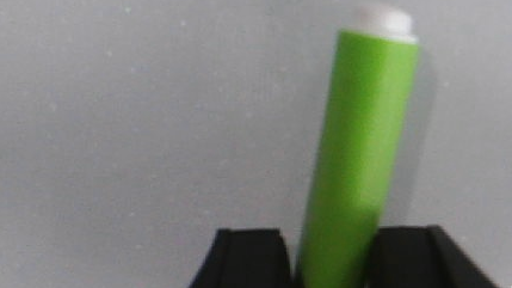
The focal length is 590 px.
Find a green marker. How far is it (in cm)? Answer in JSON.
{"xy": [376, 53], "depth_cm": 9.9}
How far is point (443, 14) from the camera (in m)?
0.112
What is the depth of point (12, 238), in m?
0.130
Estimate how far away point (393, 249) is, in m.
0.101
